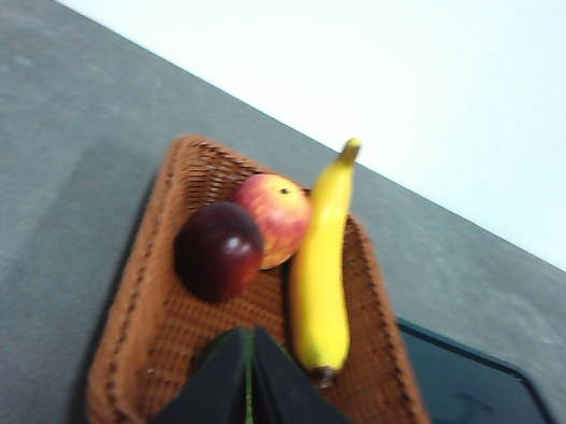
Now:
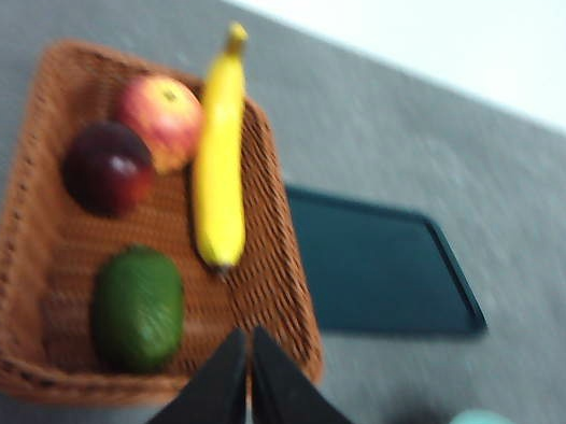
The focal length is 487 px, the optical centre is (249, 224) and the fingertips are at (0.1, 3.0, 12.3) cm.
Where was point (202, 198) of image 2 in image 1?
[305, 296]
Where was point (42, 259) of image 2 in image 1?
[149, 327]
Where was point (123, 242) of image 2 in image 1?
[217, 329]
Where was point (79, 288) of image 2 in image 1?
[174, 367]
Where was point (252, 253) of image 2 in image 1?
[355, 365]
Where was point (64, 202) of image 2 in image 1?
[169, 279]
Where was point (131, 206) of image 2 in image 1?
[238, 289]
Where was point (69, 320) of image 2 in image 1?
[162, 397]
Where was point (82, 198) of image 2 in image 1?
[187, 276]
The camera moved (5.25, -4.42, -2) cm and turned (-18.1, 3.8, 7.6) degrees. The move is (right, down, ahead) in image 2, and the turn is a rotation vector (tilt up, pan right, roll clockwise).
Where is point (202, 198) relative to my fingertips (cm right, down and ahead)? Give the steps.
In image 1: (305, 296)
Lens distortion: small
With the camera's turn undone = (305, 296) rotated by (18.1, -3.8, -7.6) degrees = (271, 135)
Shift in x = 271 − 202 = 69 px
Pixels from centre = 271 − 249 = 22 px
Depth = (focal length × move right − pixels from centre × move ahead) / shift = (487 × 5.25 − 22 × (-2)) / 69 = (2556.75 − (-44)) / 69 = 2600.75 / 69 = 37.7 cm
Right of the camera = (x − centre x) × depth / focal length = (202 − 249) × 37.7 / 487 = -3.6 cm
Down from the camera = (y − centre y) × depth / focal length = (198 − 224) × 37.7 / 487 = -2.0 cm
From the fingertips = (right, down, depth) − fingertips = (-3.6, -2.0, 37.7) − (0.1, 3.0, 12.3) = (-3.7, -5.0, 25.4) cm
Would the fingertips close on that exact spot? no
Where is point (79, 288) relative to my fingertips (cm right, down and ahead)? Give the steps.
In image 1: (174, 367)
Lens distortion: small
With the camera's turn undone = (174, 367) rotated by (18.1, -3.8, -7.6) degrees = (153, 221)
Shift in x = 153 − 79 = 74 px
Pixels from centre = 153 − 249 = -96 px
Depth = (focal length × move right − pixels from centre × move ahead) / shift = (487 × 5.25 − (-96) × (-2)) / 74 = (2556.75 − 192) / 74 = 2364.75 / 74 = 32.0 cm
Right of the camera = (x − centre x) × depth / focal length = (79 − 249) × 32.0 / 487 = -11.2 cm
Down from the camera = (y − centre y) × depth / focal length = (288 − 224) × 32.0 / 487 = 4.2 cm
From the fingertips = (right, down, depth) − fingertips = (-11.2, 4.2, 32.0) − (0.1, 3.0, 12.3) = (-11.3, 1.2, 19.7) cm
Would the fingertips close on that exact spot? no
